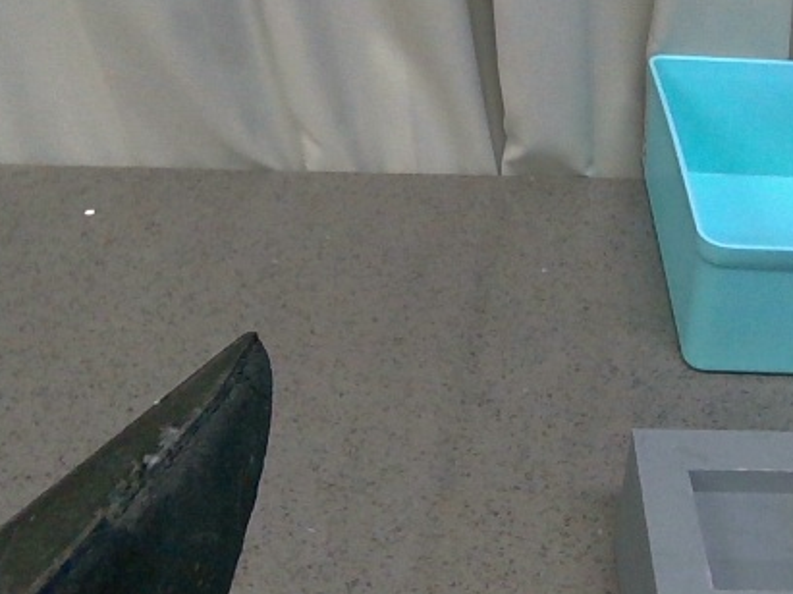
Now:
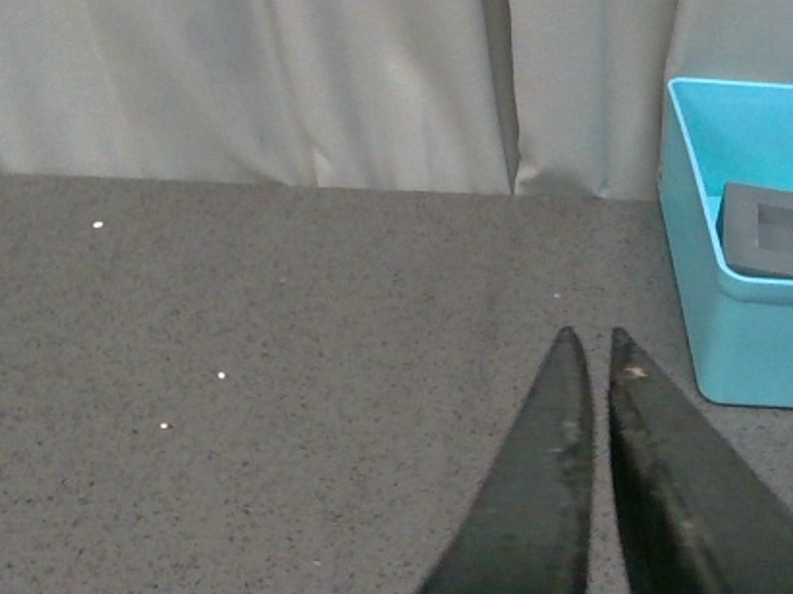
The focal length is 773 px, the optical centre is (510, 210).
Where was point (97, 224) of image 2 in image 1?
[89, 212]
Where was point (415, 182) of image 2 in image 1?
[403, 165]
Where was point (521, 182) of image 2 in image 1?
[508, 162]
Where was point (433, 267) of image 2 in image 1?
[422, 246]
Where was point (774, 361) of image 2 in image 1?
[756, 326]
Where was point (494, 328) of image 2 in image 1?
[483, 304]
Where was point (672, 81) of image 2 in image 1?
[653, 59]
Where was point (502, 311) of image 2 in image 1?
[490, 287]
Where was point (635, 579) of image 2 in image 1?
on the gripper
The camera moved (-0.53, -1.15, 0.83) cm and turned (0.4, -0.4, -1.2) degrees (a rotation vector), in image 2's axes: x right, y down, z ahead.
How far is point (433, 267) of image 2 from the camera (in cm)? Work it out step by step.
In image 1: (422, 246)
Lens distortion: small
Corrected for the turn = (422, 246) rotated by (-0.4, 0.4, 1.2) degrees = (427, 250)
Parallax in y = 250 - 267 = -17 px
Pixels from centre = 250 - 210 = 40 px
Depth = (focal length × move down - pixels from centre × move ahead) / parallax = (773 × (-1.15) - 40 × 0.83) / (-17) = (-888.95 - 33.2) / (-17) = -922.15 / (-17) = 54.2 cm
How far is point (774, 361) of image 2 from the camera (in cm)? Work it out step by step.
In image 1: (756, 326)
Lens distortion: small
Corrected for the turn = (756, 326) rotated by (-0.4, 0.4, 1.2) degrees = (760, 337)
Parallax in y = 337 - 361 = -24 px
Pixels from centre = 337 - 210 = 127 px
Depth = (focal length × move down - pixels from centre × move ahead) / parallax = (773 × (-1.15) - 127 × 0.83) / (-24) = (-888.95 - 105.41) / (-24) = -994.36 / (-24) = 41.4 cm
